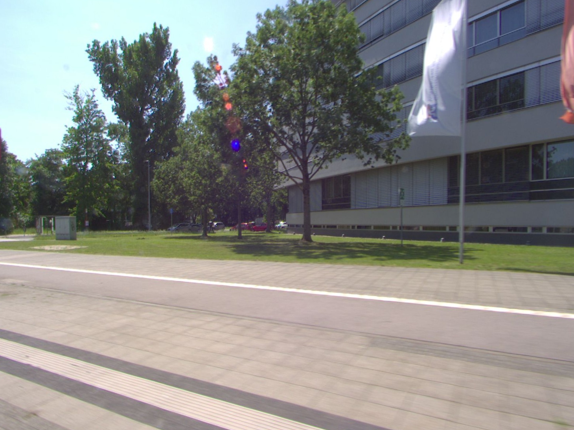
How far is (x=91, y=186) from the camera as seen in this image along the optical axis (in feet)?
184

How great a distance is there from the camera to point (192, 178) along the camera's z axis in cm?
3067

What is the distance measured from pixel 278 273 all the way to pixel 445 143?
17.0 meters

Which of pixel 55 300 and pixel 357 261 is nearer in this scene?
pixel 55 300

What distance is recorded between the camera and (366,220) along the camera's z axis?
2841 cm

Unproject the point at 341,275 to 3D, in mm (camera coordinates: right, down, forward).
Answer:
(1178, 1303, 8595)

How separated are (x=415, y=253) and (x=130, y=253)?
10.3 meters

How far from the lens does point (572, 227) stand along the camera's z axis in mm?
18232

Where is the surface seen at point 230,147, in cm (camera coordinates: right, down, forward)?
(-269, -305, 1806)

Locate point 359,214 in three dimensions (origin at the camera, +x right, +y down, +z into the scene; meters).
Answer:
(5.31, -0.01, 29.20)

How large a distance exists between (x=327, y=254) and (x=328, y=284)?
564cm

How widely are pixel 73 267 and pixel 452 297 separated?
9822 millimetres

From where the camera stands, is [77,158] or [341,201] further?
[77,158]

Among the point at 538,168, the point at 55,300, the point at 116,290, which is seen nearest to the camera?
the point at 55,300

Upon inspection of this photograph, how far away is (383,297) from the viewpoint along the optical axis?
21.0ft

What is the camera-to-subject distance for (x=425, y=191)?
2423cm

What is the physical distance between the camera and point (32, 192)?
6653cm

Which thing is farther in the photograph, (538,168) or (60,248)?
(538,168)

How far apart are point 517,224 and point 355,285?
16.0 metres

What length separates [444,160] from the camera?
914 inches

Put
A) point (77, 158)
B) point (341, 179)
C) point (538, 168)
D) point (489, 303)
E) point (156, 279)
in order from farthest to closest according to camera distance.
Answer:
point (77, 158) → point (341, 179) → point (538, 168) → point (156, 279) → point (489, 303)

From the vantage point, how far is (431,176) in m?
23.9

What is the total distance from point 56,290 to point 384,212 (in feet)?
74.3
